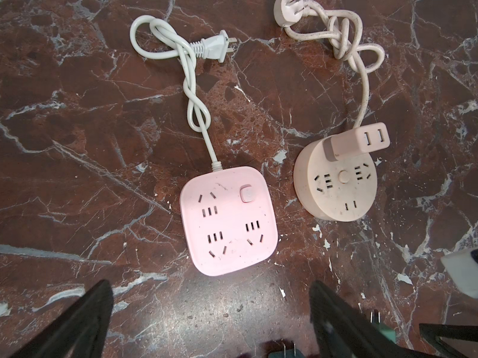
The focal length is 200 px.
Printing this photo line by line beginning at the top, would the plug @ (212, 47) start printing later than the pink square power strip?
No.
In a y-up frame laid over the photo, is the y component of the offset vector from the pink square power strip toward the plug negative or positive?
Positive.
